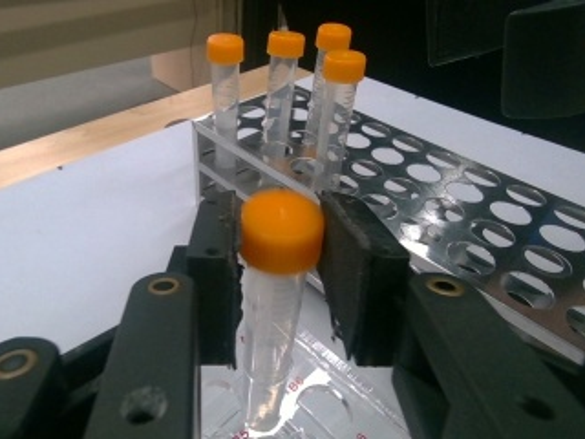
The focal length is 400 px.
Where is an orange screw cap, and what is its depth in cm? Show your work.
Position in the image: (344, 61)
Edge pixels: (324, 66), (364, 66)
Apparent size = 364 − 324 = 40 px
Actual size ≈ 2.0 cm
Depth = focal length × actual size ÷ apparent size = 400 × 2.0 ÷ 40 = 20.0 cm
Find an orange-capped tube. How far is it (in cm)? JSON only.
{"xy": [282, 218], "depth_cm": 7.8}
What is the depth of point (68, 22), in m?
1.348
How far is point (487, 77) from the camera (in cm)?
94.4
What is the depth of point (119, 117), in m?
0.469
